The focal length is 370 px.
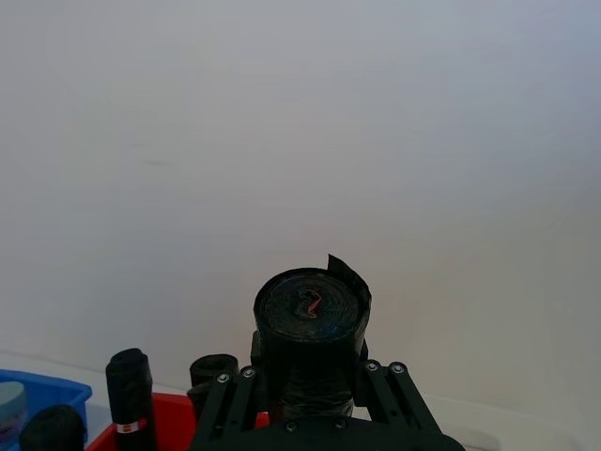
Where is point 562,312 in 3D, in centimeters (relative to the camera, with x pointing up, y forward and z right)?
(-9.4, 39.7, 28.4)

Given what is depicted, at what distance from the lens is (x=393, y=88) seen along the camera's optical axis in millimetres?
397

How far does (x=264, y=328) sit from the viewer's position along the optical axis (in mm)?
130

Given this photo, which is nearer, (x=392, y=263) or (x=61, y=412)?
(x=61, y=412)

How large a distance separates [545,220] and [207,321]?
0.441 m

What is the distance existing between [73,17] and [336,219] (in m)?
0.445

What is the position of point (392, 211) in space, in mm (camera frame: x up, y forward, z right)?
(16, 426, 107)

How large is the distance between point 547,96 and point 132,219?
0.526 metres

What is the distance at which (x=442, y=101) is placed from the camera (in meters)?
0.386

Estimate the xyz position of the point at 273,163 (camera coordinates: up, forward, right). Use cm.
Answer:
(7.7, 45.5, -3.1)

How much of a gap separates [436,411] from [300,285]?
1.068 ft

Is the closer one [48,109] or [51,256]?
[48,109]

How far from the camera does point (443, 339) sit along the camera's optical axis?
440mm

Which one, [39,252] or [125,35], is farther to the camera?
[39,252]

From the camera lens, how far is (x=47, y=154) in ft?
1.803

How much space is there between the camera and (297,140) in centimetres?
44.0

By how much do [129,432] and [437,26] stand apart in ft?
1.702

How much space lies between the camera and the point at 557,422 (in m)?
0.423

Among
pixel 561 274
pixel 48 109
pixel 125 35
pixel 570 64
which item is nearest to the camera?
pixel 570 64

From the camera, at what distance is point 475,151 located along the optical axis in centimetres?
38.8

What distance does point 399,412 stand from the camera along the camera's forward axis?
120mm

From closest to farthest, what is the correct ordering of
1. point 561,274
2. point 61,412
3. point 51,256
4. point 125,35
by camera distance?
point 61,412, point 561,274, point 125,35, point 51,256

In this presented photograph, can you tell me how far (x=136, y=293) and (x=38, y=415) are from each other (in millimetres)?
276
